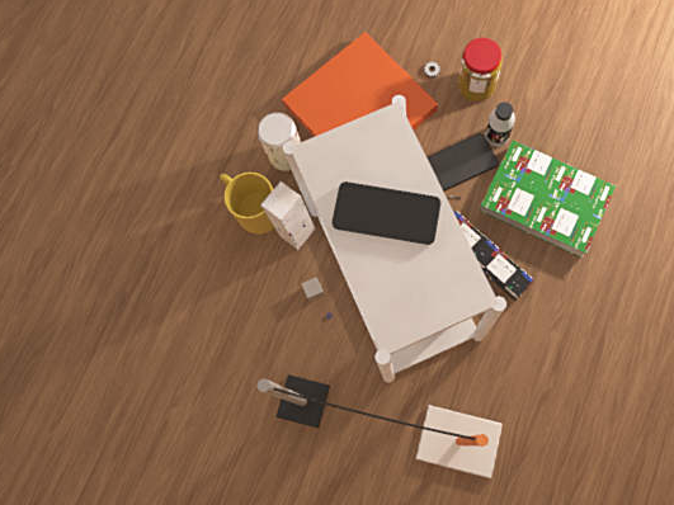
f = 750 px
[INFO] depth reading for the surface at (428, 405): 4.2 feet
[INFO] Distance (the surface at (493, 55), the book at pixel (547, 198)): 0.9 feet
[INFO] distance camera to the box at pixel (357, 89): 4.6 feet
[INFO] direct distance the can at pixel (276, 136)–the box at pixel (357, 89): 0.7 feet
[INFO] distance camera to the surface at (485, 211): 4.4 feet
